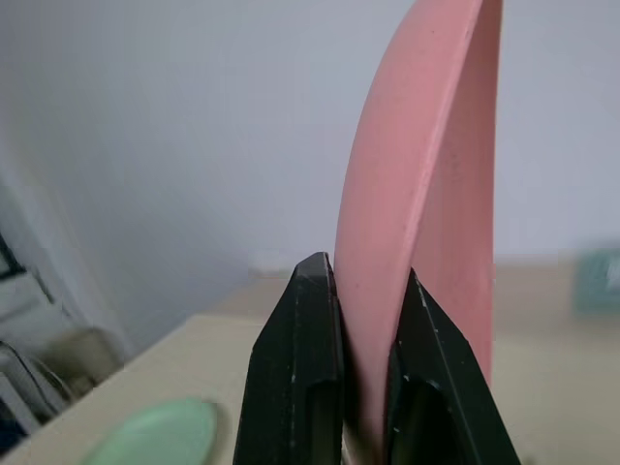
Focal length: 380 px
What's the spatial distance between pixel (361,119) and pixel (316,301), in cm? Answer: around 3.7 centimetres
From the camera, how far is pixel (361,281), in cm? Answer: around 6.4 centimetres
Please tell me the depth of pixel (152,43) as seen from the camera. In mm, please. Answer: around 781 millimetres
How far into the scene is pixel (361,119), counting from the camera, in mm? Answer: around 76 millimetres
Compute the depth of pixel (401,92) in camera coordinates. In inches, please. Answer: around 2.6 inches
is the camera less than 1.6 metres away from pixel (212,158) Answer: yes
